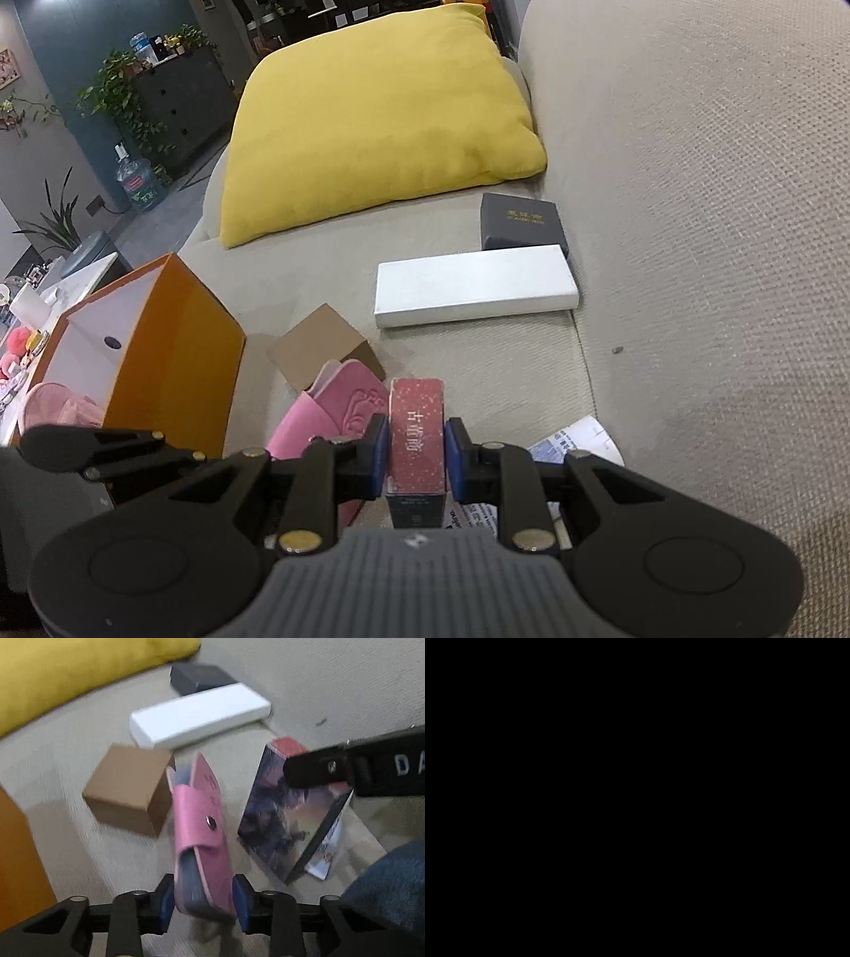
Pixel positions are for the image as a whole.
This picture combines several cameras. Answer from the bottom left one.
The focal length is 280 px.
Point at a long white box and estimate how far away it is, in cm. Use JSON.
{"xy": [202, 719], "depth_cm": 25.5}
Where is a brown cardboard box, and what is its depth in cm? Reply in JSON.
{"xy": [127, 789], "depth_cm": 19.0}
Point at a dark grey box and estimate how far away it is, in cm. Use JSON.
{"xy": [198, 677], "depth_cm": 29.9}
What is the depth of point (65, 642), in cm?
28.7
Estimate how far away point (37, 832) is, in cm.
22.4
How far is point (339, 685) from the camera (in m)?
0.213
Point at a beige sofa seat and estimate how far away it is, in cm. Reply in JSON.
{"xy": [74, 835], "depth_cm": 22.1}
